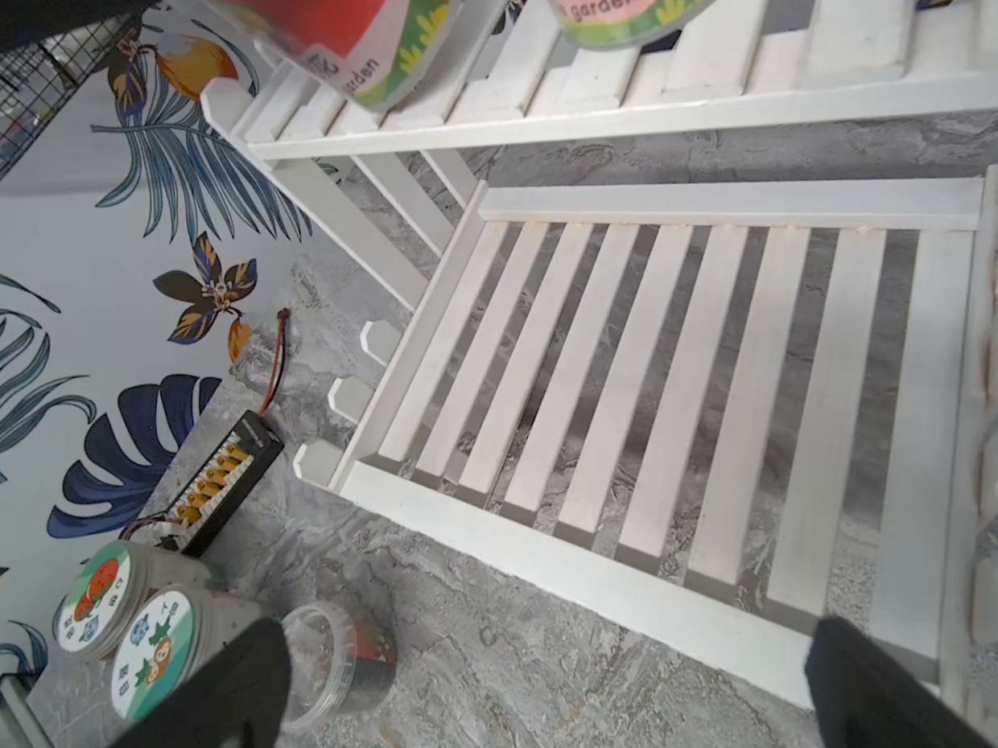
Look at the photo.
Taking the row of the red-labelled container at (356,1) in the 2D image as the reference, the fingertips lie below it.
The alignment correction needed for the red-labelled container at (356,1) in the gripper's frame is 6.0 centimetres to the left and 10.1 centimetres up.
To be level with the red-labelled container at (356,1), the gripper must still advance 12.2 centimetres.
